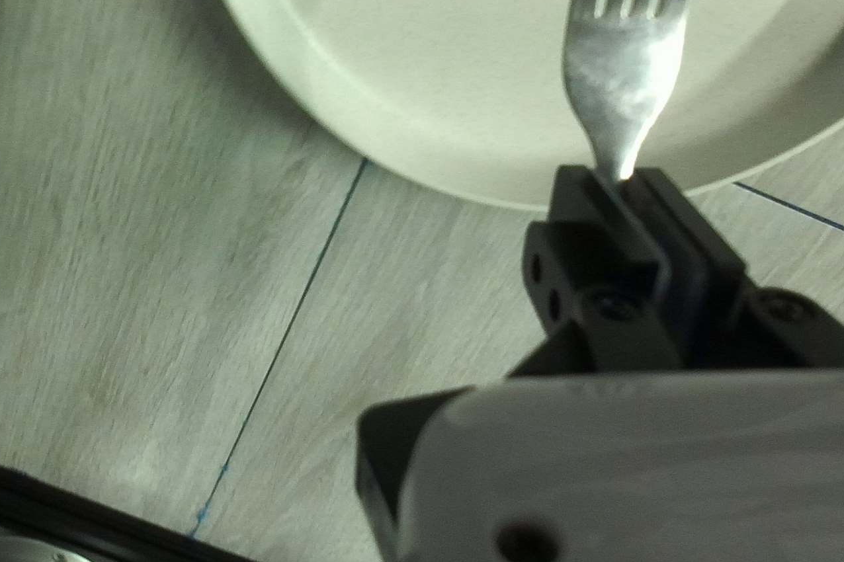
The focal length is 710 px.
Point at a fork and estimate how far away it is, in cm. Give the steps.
Position in the image: (626, 14)
Opposite edges: (570, 6), (684, 29)
Size in pixels = sqrt((684 - 570)^2 + (29 - 6)^2) = 116 px
Real size: about 2.3 cm
Depth = focal length * real size / size in pixels = 710 * 2.3 / 116 = 14.1 cm
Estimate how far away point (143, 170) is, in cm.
29.5
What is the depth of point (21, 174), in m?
0.303
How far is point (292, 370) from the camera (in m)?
0.333
